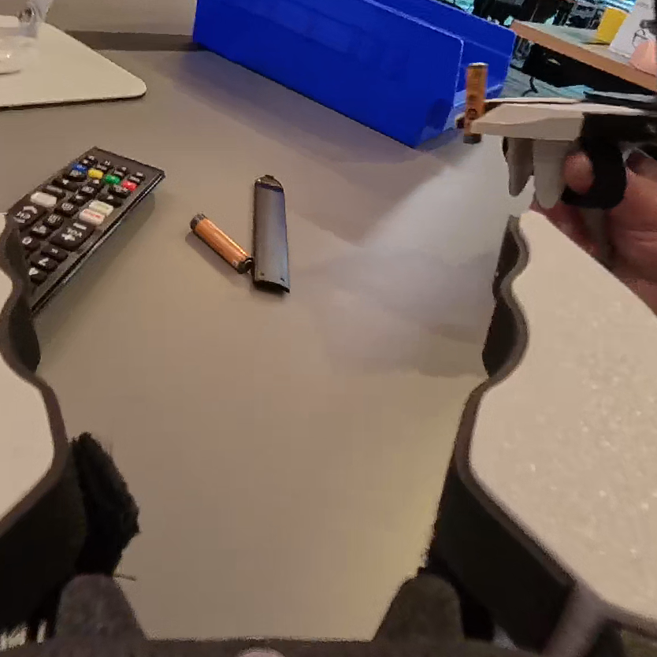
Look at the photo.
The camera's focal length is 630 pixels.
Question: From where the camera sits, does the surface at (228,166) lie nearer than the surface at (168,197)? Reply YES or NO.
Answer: NO

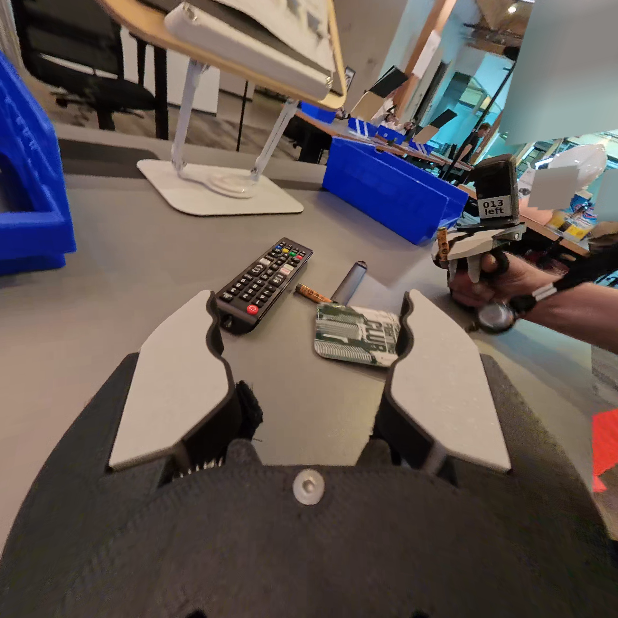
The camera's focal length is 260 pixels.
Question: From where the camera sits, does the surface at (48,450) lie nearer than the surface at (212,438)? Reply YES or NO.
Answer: NO

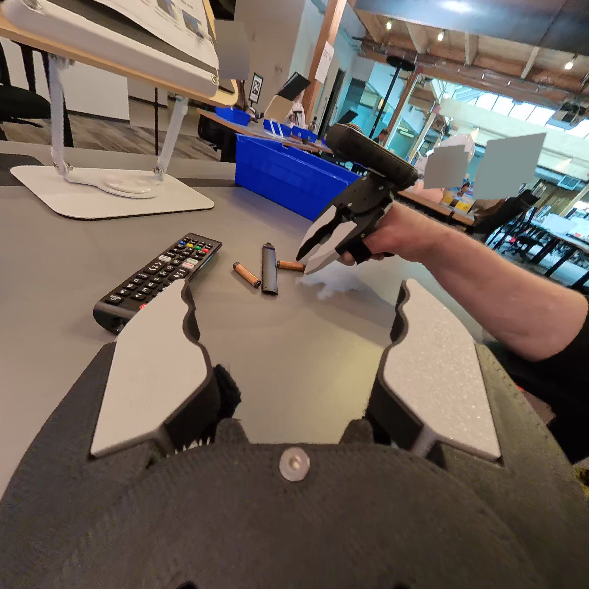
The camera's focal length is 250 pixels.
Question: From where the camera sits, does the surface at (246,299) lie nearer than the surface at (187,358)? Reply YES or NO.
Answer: NO

